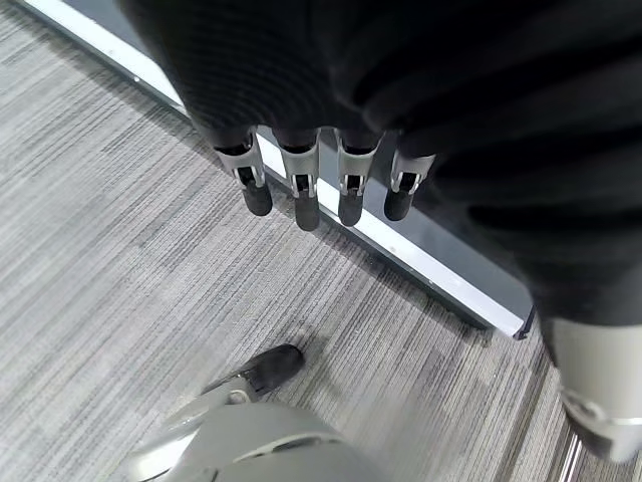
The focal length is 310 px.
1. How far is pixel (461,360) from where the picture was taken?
60.1 cm.
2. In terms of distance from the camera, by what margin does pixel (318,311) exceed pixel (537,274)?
51.2 cm.
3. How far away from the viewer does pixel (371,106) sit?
6.5 cm.
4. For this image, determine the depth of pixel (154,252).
55.1 cm.
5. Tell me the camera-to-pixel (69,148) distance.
56.7 cm.
